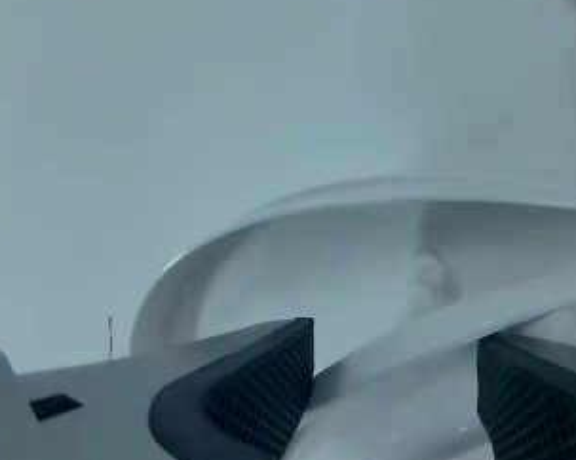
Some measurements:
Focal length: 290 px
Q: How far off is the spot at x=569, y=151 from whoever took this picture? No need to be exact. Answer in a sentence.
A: The spot at x=569, y=151 has a depth from the camera of 24 centimeters.
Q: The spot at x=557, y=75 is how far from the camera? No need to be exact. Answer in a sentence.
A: The z-distance from the camera to the spot at x=557, y=75 is 22 centimeters.
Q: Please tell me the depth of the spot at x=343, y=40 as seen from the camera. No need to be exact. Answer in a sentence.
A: Seen from the camera, the spot at x=343, y=40 lies at a depth of 25 centimeters.
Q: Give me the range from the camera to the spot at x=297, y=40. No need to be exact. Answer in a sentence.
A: In this image, the depth of the spot at x=297, y=40 is roughly 26 centimeters.
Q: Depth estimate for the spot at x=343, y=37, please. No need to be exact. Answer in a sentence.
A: The distance between the camera and the spot at x=343, y=37 comes out to 25 centimeters.
